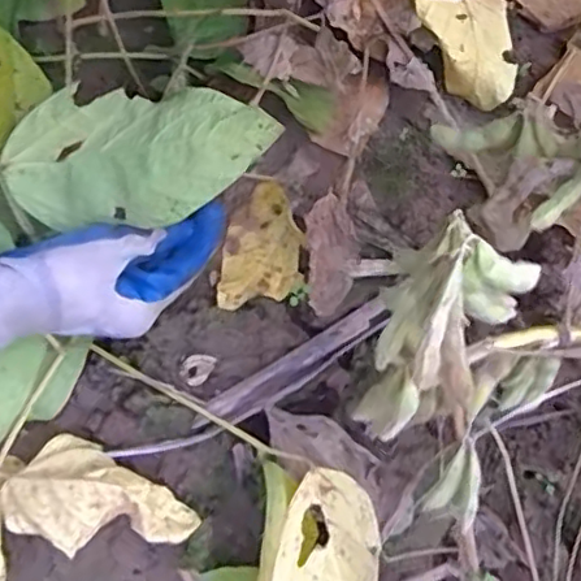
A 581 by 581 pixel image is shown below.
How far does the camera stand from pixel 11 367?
0.456m

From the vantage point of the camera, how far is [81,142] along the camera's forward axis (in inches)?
17.41

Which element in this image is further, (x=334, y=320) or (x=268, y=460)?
(x=334, y=320)

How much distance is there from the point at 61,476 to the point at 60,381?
2.55 inches

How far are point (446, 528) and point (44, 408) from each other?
253 millimetres

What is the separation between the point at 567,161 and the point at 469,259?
104 millimetres

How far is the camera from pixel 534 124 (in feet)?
1.077

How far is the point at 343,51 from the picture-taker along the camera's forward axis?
17.88 inches

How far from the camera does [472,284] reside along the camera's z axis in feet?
0.845

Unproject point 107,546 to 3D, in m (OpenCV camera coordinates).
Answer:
(-0.103, 0.141, 0.461)

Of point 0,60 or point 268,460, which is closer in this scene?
point 268,460

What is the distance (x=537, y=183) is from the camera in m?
0.327

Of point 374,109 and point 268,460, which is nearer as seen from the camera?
point 268,460

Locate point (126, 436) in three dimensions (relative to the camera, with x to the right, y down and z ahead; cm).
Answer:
(-9.4, 8.0, 45.7)

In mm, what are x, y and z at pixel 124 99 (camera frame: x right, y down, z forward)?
(-99, -116, 432)

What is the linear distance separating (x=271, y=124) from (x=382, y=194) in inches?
5.18

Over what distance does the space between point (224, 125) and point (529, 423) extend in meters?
0.272

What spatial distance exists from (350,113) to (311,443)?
0.723ft

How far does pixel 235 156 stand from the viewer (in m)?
0.401

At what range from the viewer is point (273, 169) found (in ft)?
1.665

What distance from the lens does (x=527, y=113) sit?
0.328 meters
